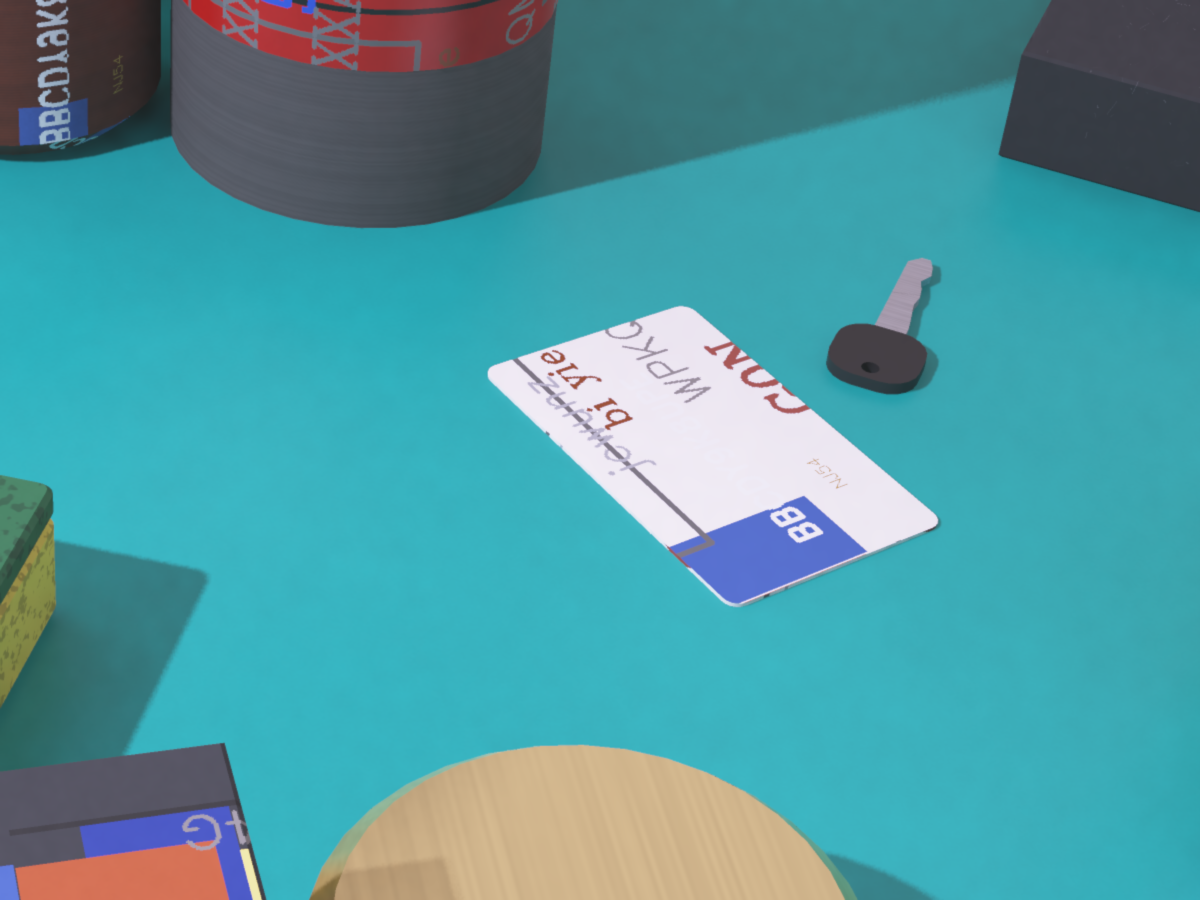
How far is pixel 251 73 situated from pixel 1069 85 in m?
0.20

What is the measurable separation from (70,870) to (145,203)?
273mm

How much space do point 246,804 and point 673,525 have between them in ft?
0.37

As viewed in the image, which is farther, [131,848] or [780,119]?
[780,119]

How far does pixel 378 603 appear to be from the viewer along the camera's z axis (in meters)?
0.48

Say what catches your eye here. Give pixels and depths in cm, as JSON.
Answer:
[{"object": "card", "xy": [712, 454], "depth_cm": 52.8}]

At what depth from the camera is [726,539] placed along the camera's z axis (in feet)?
1.66

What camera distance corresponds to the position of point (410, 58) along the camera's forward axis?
55.8 centimetres

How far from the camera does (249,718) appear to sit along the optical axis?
1.491 ft

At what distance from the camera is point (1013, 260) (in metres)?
0.60

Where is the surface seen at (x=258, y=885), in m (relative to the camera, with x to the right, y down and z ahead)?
(-0.044, 0.056, 0.335)

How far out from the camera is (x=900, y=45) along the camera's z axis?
26.77 inches

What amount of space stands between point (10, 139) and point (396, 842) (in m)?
0.26

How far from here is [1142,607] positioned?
0.51 m

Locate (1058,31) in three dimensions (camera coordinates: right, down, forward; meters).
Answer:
(0.111, -0.102, 0.632)

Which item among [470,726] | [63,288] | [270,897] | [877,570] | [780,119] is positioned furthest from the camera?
[780,119]

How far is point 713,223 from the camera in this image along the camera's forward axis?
23.64 inches

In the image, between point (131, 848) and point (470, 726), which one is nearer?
point (131, 848)
